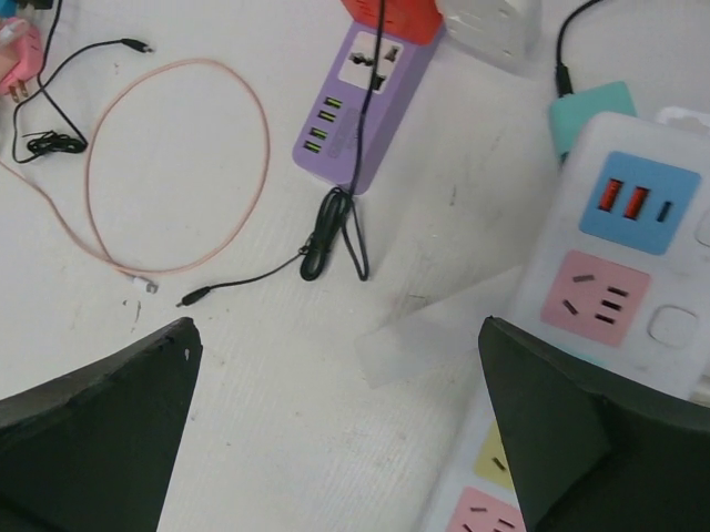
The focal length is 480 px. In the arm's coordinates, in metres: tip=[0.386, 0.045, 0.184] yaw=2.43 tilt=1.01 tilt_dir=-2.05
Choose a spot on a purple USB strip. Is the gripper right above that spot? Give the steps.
Purple USB strip: pixel (323, 152)
Where the gripper would land: (419, 321)
Gap right in the picture ~ -0.063 m
Gap up in the picture ~ 0.107 m
Picture right, in the arm's axes = (cos(yaw), sin(yaw)) = (cos(2.43), sin(2.43)) = (-0.757, 0.653)
Picture up, in the arm's axes = (-sin(yaw), cos(yaw)) = (-0.653, -0.757)
Move = gap right * picture right + gap up * picture up = -0.063 * (-0.757, 0.653) + 0.107 * (-0.653, -0.757) = (-0.022, -0.122) m
Target = tip + move = (0.386, 0.045) + (-0.022, -0.122) = (0.364, -0.077) m
Length of the move = sqrt((-0.022)**2 + (-0.122)**2) = 0.124 m
Lined up (within 0.02 m)? 0.124 >= 0.02, so no
